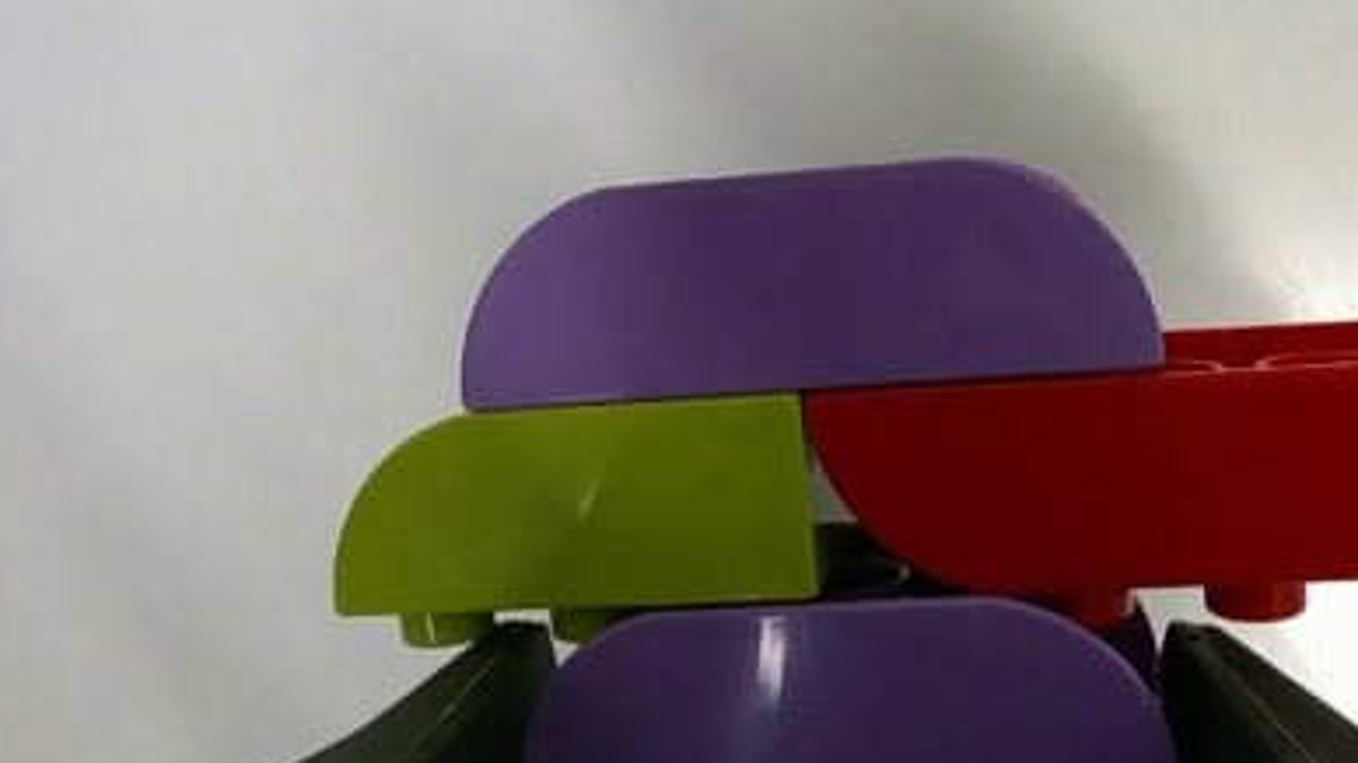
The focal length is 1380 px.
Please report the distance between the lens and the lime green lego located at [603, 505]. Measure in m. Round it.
0.12m
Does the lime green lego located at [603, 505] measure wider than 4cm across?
no
